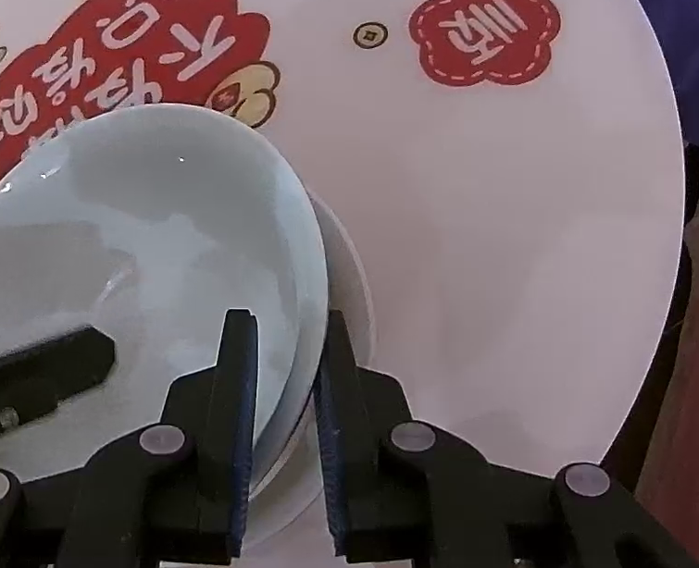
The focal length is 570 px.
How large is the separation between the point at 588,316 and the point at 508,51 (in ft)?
0.411

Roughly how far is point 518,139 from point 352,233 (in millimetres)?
80

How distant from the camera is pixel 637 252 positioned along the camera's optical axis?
20.3cm

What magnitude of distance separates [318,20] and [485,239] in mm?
142

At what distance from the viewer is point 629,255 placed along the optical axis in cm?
20.3

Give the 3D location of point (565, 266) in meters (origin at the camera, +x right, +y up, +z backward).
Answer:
(0.082, 0.004, -0.208)

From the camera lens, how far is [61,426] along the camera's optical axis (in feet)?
0.487

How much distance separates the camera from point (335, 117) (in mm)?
247

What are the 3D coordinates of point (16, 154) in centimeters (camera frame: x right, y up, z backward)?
(-18.9, 6.8, -28.0)

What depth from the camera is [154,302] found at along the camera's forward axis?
0.158 metres

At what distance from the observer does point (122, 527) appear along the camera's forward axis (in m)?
0.063

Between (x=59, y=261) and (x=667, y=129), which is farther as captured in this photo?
(x=667, y=129)

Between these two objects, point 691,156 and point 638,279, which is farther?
point 691,156

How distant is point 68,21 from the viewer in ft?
1.005

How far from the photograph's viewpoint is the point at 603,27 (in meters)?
0.234

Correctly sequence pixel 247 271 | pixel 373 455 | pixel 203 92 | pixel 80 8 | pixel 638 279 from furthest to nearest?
pixel 80 8 > pixel 203 92 > pixel 638 279 > pixel 247 271 > pixel 373 455

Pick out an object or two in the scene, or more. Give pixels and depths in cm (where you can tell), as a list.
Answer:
- white plate (352,277)
- pale bowl (139,240): 15.6 cm

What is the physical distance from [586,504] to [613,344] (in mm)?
140
